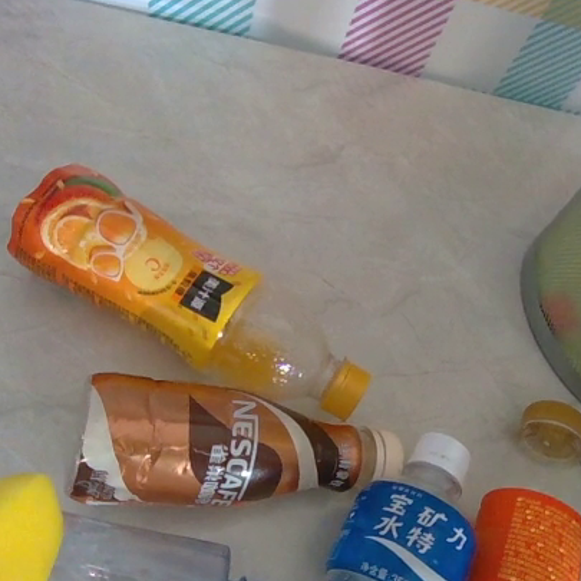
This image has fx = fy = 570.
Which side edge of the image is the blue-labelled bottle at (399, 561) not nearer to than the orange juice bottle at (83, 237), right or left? Left
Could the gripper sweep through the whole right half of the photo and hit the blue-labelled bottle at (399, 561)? Yes
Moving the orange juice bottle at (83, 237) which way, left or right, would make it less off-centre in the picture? Right
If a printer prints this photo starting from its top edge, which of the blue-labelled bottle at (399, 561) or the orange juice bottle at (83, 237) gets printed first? The orange juice bottle
